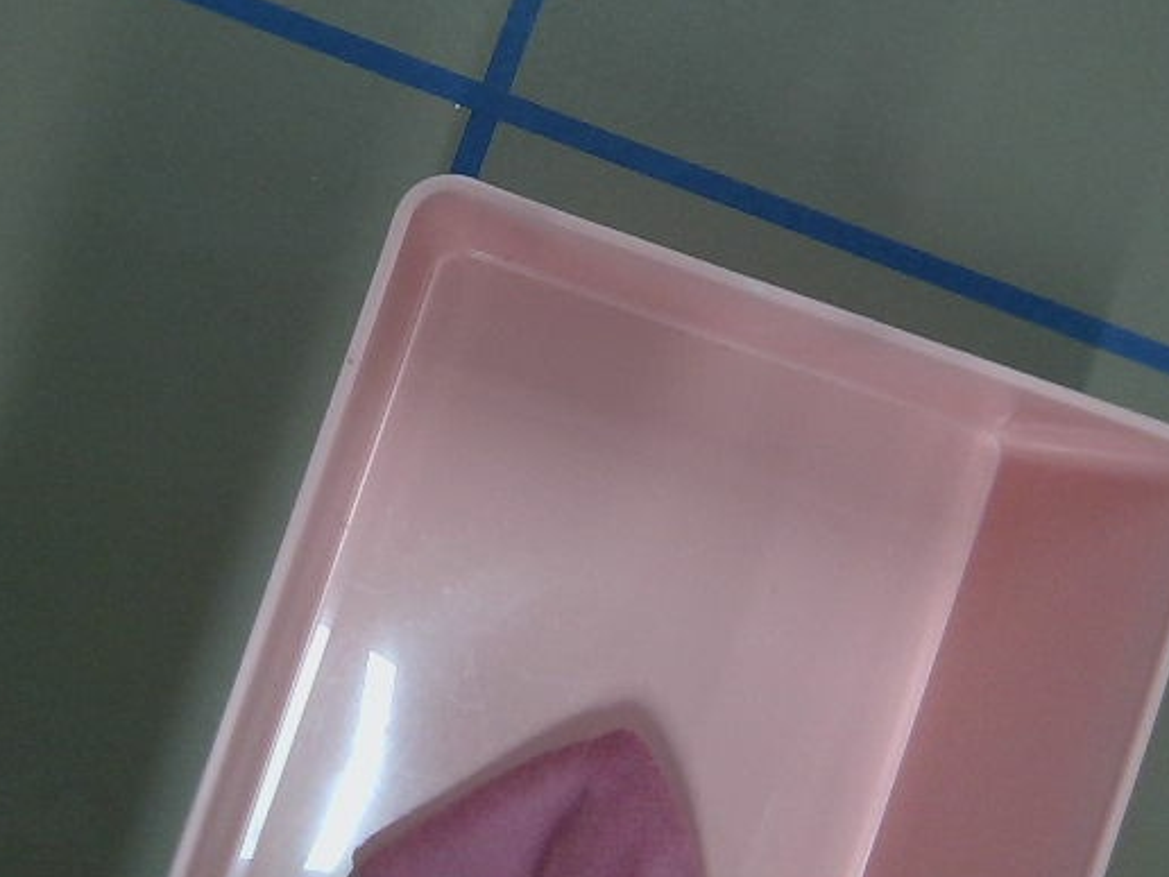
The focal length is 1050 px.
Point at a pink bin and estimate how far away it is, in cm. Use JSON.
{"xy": [868, 567], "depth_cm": 38.2}
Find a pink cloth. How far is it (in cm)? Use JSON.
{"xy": [585, 814], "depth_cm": 35.8}
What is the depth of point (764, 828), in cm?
38.0
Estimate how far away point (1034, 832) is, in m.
0.315
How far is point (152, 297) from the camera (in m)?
0.361
